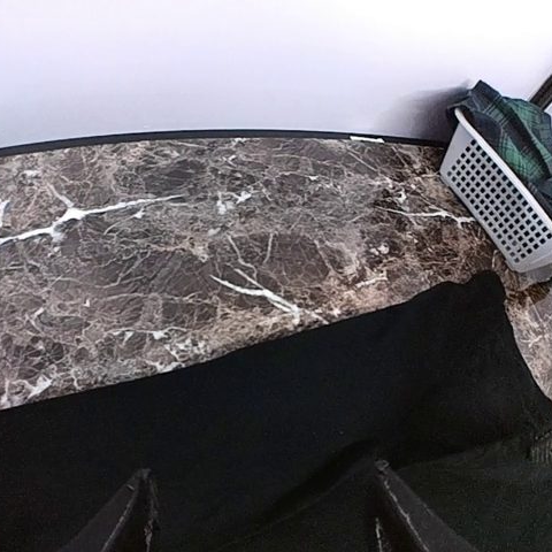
Prompt: I need the approach-axis distance from the fingertips to the black cloth located at (248, 442).
Response: roughly 12.8cm

